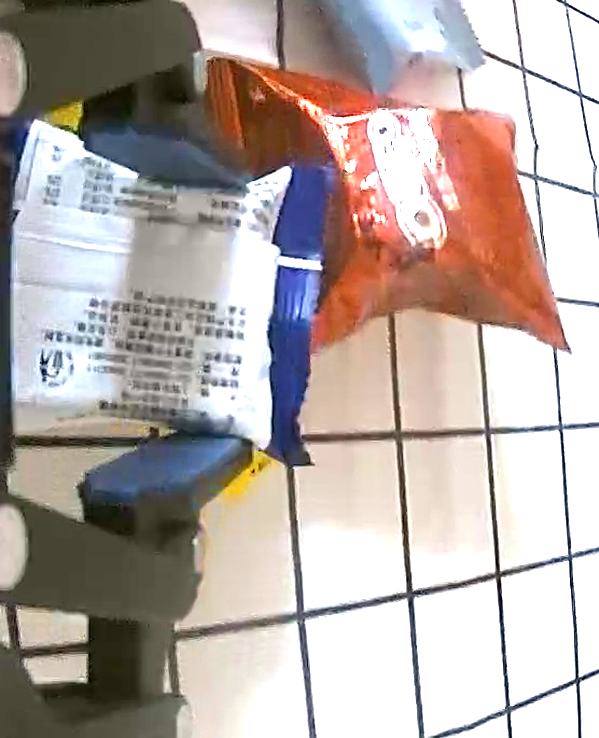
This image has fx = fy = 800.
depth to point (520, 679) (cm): 24.8
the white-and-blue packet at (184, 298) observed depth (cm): 14.1
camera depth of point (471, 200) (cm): 19.5
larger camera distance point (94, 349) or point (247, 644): point (247, 644)
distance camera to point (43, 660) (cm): 16.7
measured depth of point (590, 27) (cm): 32.9
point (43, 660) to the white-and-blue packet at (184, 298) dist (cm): 9.1
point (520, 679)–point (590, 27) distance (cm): 28.3
